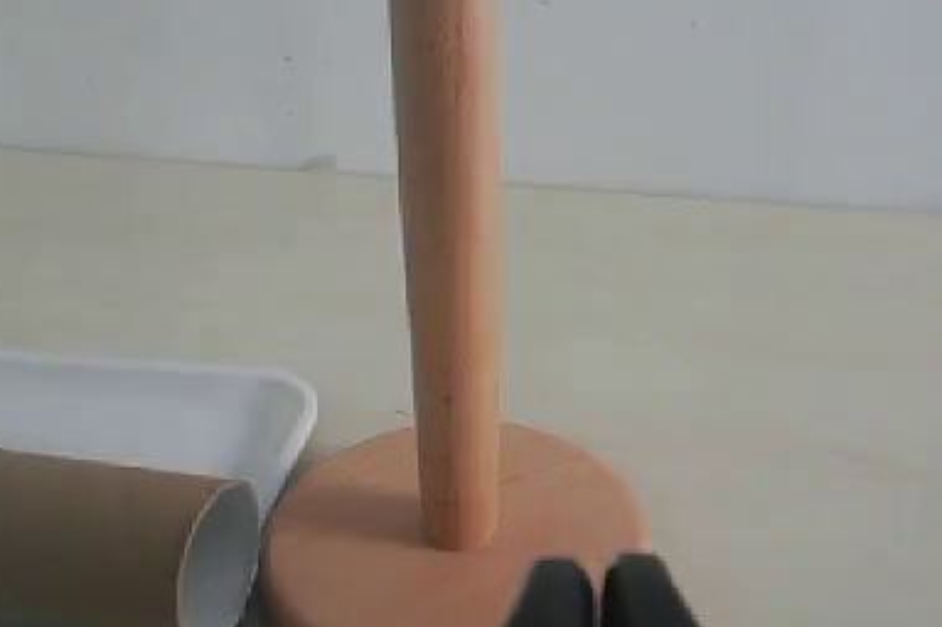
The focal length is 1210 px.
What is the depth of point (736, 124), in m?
0.663
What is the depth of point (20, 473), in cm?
35.6
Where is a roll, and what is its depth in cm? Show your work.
Location: (134, 554)
Edge pixels: (24, 624), (46, 455)
Size in the image = √((46 - 24)² + (624 - 455)²) = 170 px
Actual size ≈ 4.8 cm
Distance = focal length × actual size / size in the image = 1210 × 4.8 / 170 = 34.2 cm
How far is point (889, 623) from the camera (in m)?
0.396
